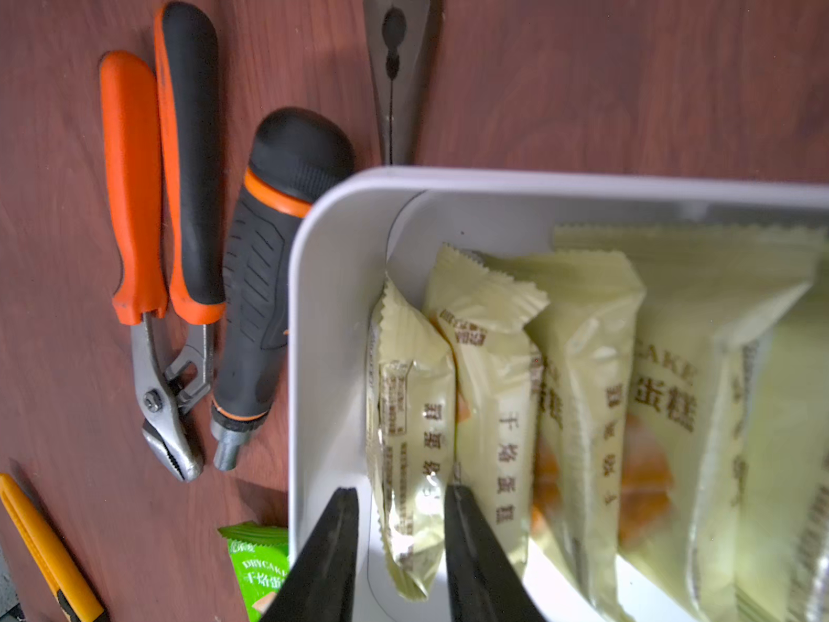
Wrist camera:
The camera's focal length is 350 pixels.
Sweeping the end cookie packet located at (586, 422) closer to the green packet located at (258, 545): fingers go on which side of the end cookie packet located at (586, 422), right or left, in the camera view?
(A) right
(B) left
(A)
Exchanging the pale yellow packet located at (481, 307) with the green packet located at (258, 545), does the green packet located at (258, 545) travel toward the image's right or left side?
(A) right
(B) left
(A)
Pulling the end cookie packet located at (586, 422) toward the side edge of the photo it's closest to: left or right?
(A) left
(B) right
(B)
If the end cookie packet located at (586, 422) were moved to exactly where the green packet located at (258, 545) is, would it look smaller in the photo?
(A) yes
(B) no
(A)
